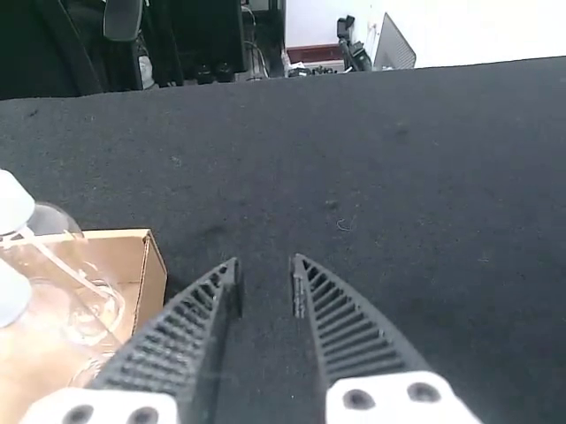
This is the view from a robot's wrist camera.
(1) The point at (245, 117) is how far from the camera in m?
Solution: roughly 0.343 metres
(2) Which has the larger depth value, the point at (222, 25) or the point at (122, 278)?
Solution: the point at (222, 25)
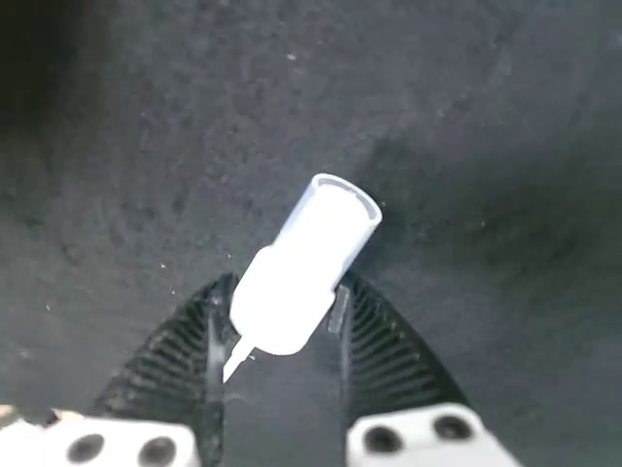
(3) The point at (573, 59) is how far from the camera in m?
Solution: roughly 0.091 metres
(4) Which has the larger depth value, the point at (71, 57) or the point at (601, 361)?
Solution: the point at (601, 361)
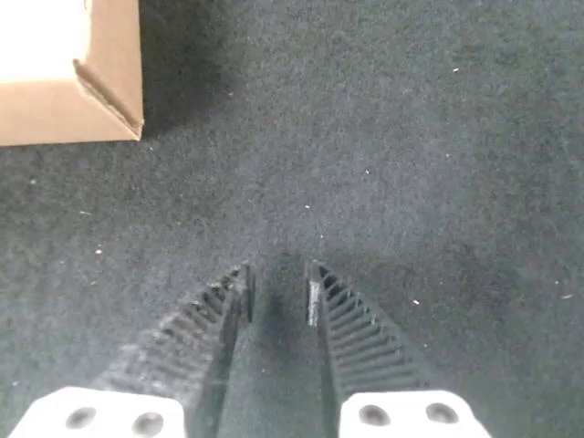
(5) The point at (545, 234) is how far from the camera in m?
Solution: roughly 0.140 metres
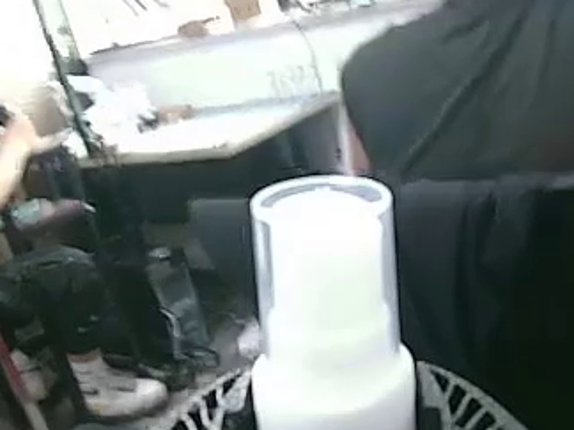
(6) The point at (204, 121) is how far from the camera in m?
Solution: roughly 2.585 metres
